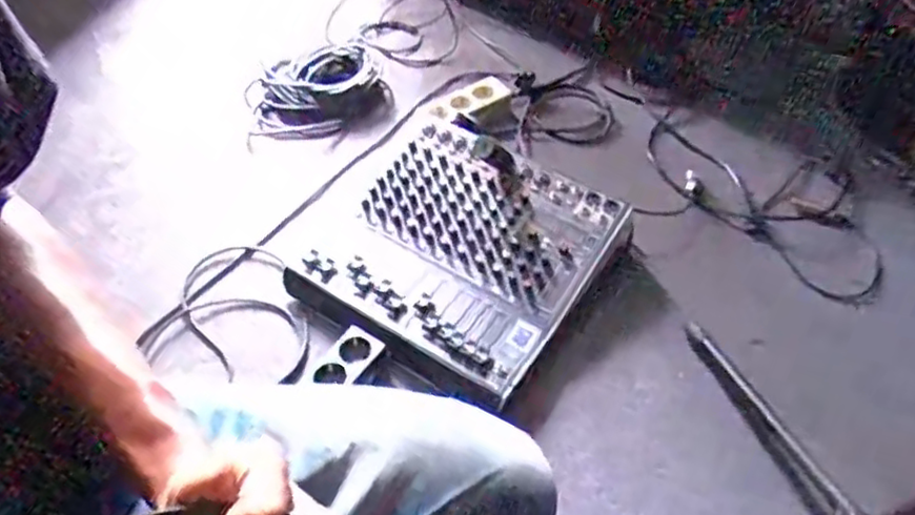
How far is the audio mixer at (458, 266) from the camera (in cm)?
88.1
